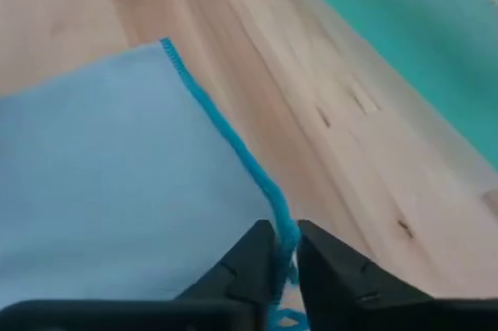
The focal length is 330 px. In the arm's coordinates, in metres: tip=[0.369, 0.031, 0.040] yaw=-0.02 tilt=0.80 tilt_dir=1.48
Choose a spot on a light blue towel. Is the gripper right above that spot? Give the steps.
Light blue towel: at (92, 197)
Going straight down, the gripper lands at: (264, 262)
Gap right in the picture ≈ -0.087 m
Gap up in the picture ≈ 0.030 m
Picture right, in the arm's axes = (cos(yaw), sin(yaw)) = (cos(-0.02), sin(-0.02)) = (1.000, -0.020)
Picture up, in the arm's axes = (-sin(yaw), cos(yaw)) = (0.020, 1.000)
Move = gap right × picture right + gap up × picture up = -0.087 × (1.000, -0.020) + 0.030 × (0.020, 1.000) = (-0.086, 0.032) m
Goal = tip + move = (0.369, 0.031) + (-0.086, 0.032) = (0.283, 0.063) m
Length of the move = √((-0.086)² + 0.032²) = 0.092 m
Lined up (within 0.02 m)? 0.092 ≥ 0.02, so no
